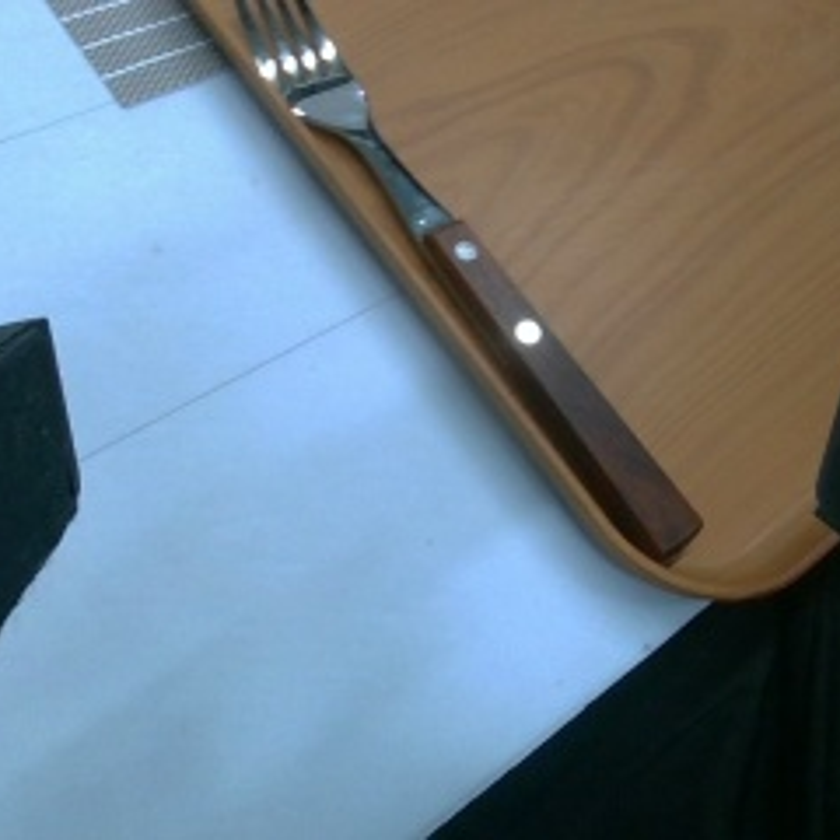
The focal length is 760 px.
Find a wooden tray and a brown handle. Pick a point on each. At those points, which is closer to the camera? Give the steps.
Wooden tray: at (754, 176), depth ≈ 23.2 cm
Brown handle: at (645, 505), depth ≈ 17.8 cm
Compare the depths: 17.8 < 23.2
Closer to the camera: brown handle
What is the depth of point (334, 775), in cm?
15.1
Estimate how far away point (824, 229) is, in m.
0.228
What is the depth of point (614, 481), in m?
0.178
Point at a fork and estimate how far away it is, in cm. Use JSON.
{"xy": [295, 54], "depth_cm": 22.2}
